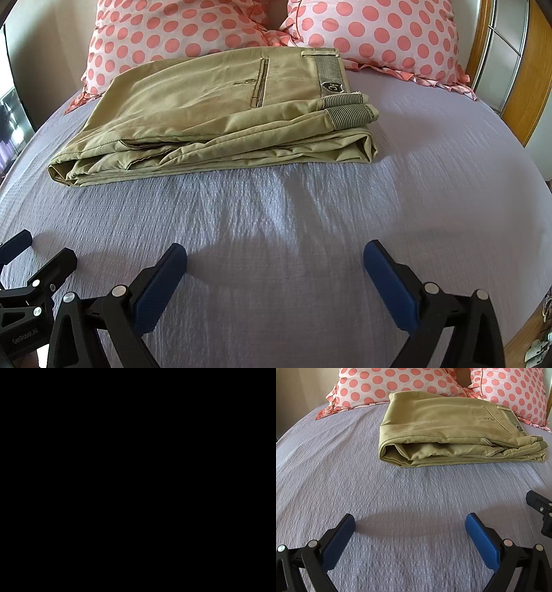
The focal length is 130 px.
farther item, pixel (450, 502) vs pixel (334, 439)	pixel (334, 439)
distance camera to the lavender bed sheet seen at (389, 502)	12.3 centimetres
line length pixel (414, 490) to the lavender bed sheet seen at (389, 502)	2.7 centimetres
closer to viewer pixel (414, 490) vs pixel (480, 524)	pixel (480, 524)
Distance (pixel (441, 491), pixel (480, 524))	5.5 centimetres
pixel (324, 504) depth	11.4 centimetres
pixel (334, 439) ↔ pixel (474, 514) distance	24.0 centimetres
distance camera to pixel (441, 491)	13.2 centimetres
